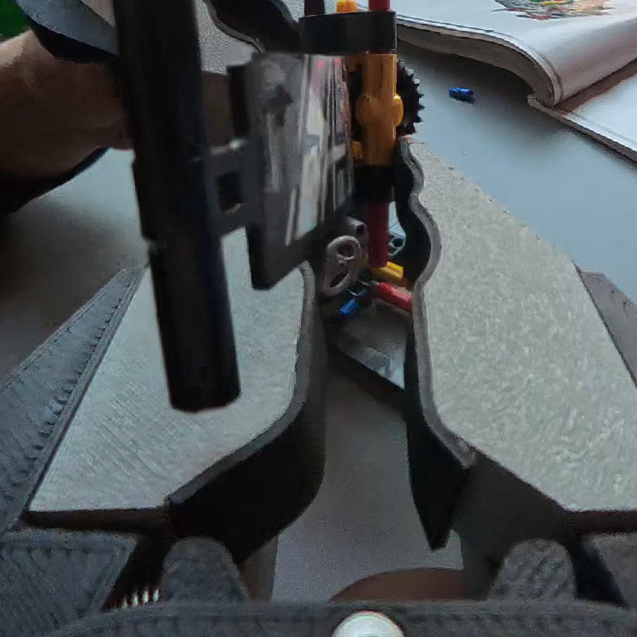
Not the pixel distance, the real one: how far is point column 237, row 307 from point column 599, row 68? 33.0 centimetres or so.
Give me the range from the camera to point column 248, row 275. I'd estimate 9.6 centimetres.
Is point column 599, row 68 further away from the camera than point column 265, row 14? Yes.
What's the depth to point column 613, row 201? Depth: 29.2 centimetres.
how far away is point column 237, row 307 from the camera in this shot 9.1 centimetres.
